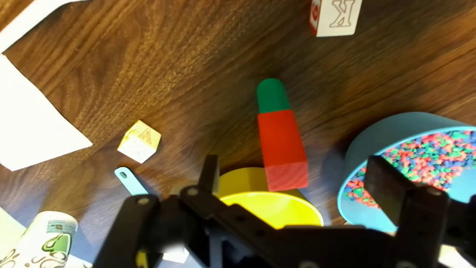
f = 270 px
gripper aperture needed for the pale block @ (141, 140)? 3.8 centimetres
Width of the orange block @ (286, 166) please. 2.9 centimetres
What would the orange block @ (286, 166) measure tip to tip? 6.4 centimetres
What's the range from the camera to the white block @ (334, 13)? 20.6 centimetres
